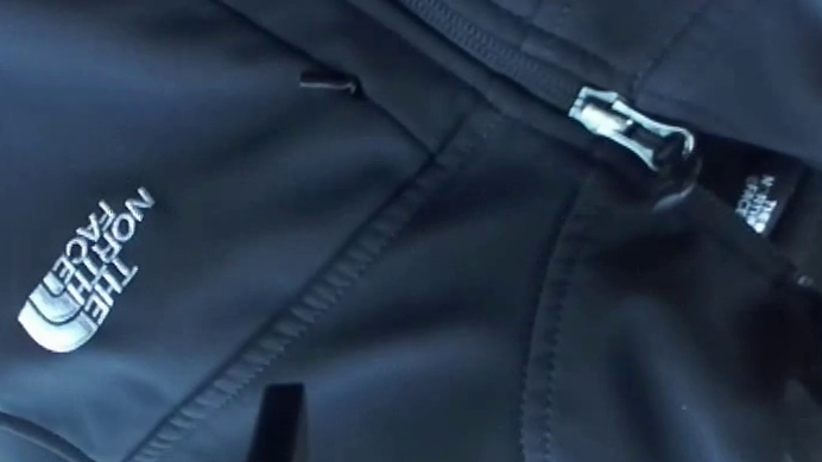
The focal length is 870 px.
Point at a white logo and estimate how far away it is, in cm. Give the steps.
Location: (67, 308)
Edge pixels: (65, 247), (124, 289)
Size in pixels = sqrt((124 - 65)^2 + (289 - 247)^2) = 72 px
Actual size ≈ 2.3 cm
Distance = focal length * actual size / size in pixels = 870 * 2.3 / 72 = 27.8 cm
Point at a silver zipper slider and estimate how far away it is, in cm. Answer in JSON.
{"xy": [600, 108], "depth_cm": 21.5}
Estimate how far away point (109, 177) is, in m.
0.257
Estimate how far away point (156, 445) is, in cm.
28.5
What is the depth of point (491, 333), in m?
0.239
